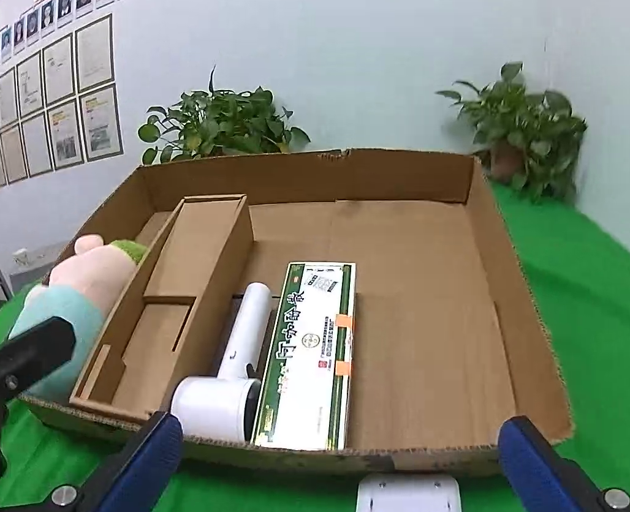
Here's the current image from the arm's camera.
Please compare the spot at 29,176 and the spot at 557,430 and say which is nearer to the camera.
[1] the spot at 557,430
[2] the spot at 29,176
1
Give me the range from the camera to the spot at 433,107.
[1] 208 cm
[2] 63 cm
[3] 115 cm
3
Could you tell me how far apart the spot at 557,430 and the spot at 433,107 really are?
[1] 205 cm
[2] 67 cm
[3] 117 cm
3
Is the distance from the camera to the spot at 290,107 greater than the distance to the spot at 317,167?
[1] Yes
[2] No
1
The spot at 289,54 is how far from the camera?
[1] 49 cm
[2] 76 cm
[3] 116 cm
3
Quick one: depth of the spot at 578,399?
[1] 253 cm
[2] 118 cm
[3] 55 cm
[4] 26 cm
4
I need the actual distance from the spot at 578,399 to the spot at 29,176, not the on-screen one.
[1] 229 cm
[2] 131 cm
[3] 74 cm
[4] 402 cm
1
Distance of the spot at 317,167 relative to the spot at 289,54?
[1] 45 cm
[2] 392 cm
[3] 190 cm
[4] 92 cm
4
